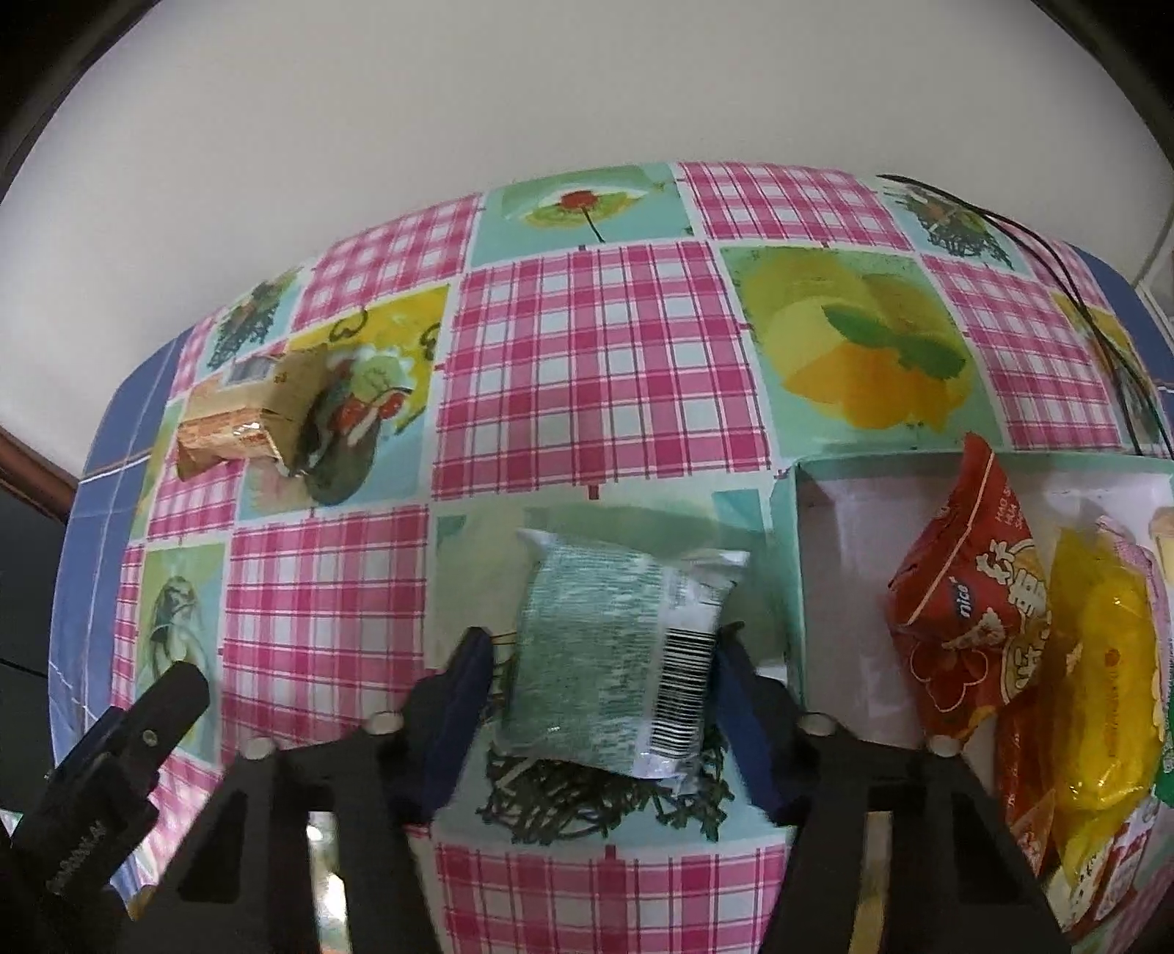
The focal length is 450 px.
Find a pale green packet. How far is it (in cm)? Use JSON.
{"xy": [617, 630], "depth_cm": 10.9}
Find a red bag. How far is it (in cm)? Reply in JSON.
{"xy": [968, 617], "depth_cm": 7.7}
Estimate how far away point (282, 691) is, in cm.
14.4
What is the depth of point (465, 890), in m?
0.110
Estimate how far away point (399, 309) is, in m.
0.197
